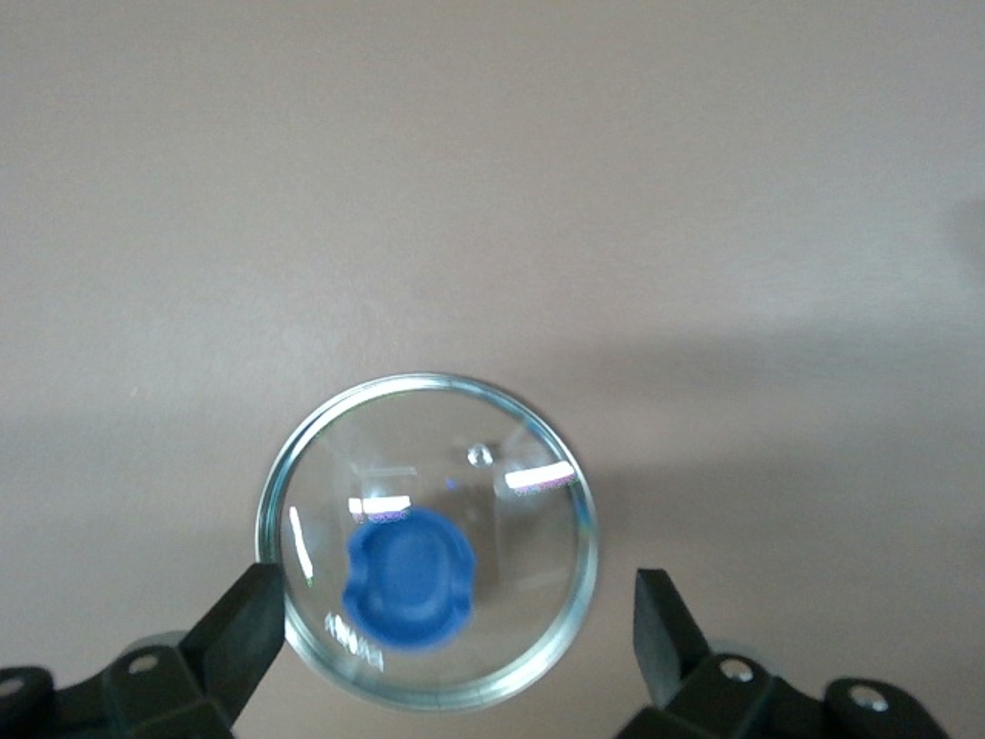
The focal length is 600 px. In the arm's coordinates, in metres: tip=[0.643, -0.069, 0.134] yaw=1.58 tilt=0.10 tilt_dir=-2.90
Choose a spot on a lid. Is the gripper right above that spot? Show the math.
Lid: pixel (425, 519)
Going straight down, the gripper lands at: (484, 503)
Error right in the image ≈ -0.021 m
Error up in the image ≈ 0.004 m
Image right, in the arm's axes = (cos(yaw), sin(yaw)) = (cos(1.58), sin(1.58)) = (-0.009, 1.000)
Image up, in the arm's axes = (-sin(yaw), cos(yaw)) = (-1.000, -0.009)
Move = error right × image right + error up × image up = -0.021 × (-0.009, 1.000) + 0.004 × (-1.000, -0.009) = (-0.004, -0.021) m
Goal = tip + move = (0.643, -0.069) + (-0.004, -0.021) = (0.639, -0.090) m
Length of the move = √((-0.004)² + (-0.021)²) = 0.021 m
Lined up (within 0.02 m)? 0.021 ≥ 0.02, so no
